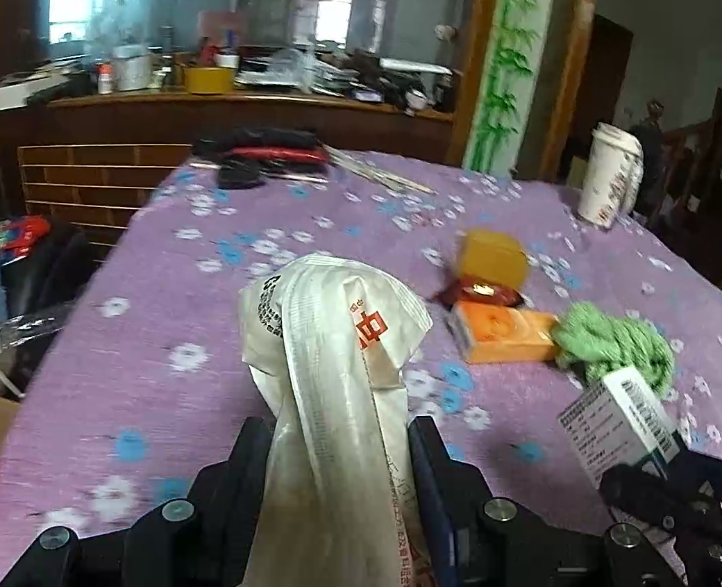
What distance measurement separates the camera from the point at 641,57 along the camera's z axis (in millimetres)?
3683

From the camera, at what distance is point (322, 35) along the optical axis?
899 mm

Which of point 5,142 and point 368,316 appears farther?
point 5,142

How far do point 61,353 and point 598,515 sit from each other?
373 mm

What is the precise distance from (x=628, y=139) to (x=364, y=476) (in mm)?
761

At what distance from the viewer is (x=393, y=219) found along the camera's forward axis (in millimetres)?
528

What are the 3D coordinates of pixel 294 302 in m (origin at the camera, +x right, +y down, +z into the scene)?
(-0.017, 0.002, 0.110)

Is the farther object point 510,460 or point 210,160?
point 210,160

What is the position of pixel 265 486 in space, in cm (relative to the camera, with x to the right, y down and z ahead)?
(-2.3, 4.6, 9.4)

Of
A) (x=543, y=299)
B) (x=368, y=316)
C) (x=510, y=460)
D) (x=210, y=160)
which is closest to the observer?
(x=368, y=316)

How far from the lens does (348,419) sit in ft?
0.315

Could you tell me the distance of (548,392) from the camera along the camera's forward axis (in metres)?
0.300

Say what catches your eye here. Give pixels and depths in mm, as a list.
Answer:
- box (620, 426): 143 mm
- purple flowered tablecloth (176, 301): 319 mm
- white paper bag (336, 412): 97 mm

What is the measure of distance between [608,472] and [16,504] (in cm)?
28.2

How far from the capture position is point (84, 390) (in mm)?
224

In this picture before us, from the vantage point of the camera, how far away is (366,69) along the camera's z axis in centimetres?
88.3

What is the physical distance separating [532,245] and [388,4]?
0.740 meters

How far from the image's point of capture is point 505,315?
1.106ft
